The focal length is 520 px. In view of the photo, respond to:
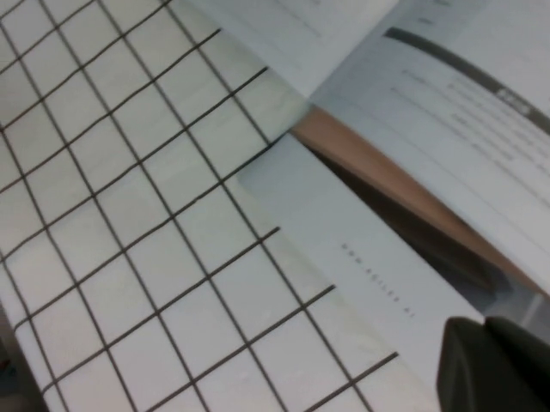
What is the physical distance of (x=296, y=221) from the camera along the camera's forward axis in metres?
0.31

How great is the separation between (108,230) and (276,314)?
0.13 metres

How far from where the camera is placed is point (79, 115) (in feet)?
1.23

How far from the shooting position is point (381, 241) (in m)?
0.29

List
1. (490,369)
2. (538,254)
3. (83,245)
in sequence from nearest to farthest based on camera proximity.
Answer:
(490,369)
(538,254)
(83,245)

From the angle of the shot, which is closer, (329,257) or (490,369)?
(490,369)

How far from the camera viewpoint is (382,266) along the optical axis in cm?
28.9

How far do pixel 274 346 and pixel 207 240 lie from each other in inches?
3.06

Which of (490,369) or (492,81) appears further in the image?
(492,81)

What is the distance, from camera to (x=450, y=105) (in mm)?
282

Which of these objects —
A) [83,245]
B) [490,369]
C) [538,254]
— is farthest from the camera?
[83,245]

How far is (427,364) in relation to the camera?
0.27m

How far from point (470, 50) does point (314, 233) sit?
0.13 m

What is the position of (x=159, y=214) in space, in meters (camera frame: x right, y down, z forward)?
(-0.075, -0.002, 0.341)

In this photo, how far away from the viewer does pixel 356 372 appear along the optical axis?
282 mm

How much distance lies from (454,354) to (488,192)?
0.18m

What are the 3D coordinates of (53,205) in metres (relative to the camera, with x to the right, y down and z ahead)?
(-0.153, -0.008, 0.367)

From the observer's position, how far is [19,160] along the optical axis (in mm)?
384

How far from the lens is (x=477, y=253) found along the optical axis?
27.2cm

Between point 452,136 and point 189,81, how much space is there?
17.7 cm

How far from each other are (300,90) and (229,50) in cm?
6.1

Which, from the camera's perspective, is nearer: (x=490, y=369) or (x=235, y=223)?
(x=490, y=369)

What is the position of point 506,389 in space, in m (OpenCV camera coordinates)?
(0.038, 0.028, 0.087)
